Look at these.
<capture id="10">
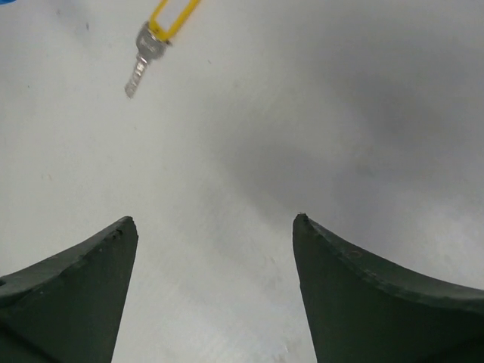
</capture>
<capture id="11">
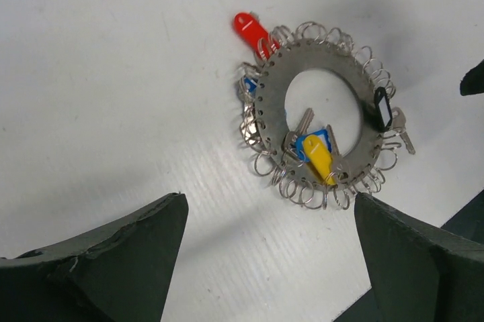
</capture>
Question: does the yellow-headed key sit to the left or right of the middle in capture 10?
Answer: left

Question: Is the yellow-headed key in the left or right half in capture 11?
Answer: right

